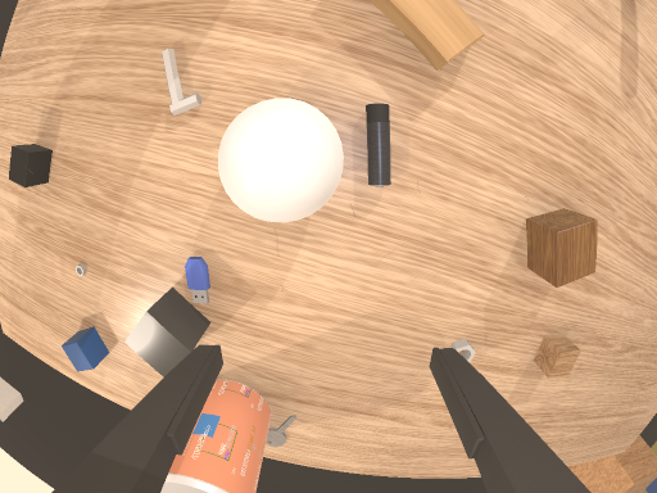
What is the distance between the ball located at column 280, row 159 and the hex key located at column 175, row 86, measured point to point? Use millimeters. A rough figure will do. Digits only. 113
What's the depth to the ball located at column 280, row 159? Use millimeters. A rough figure will do. Digits only. 130
Are the camera and the hex key located at column 175, row 86 more than 90 mm apart? Yes or no? Yes.
